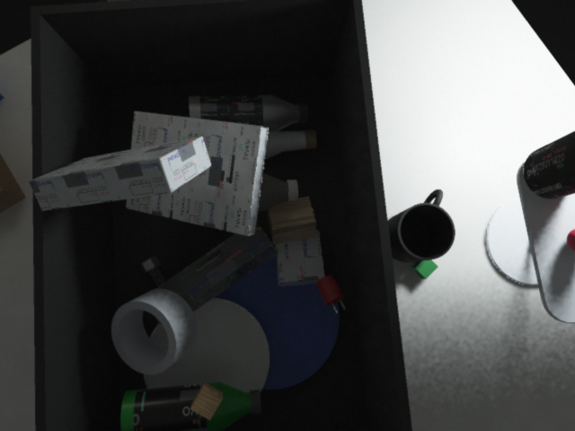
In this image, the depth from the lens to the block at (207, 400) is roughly 21.3in.
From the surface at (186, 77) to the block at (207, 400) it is 19.5in.
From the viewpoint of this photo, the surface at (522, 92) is 30.2in away.
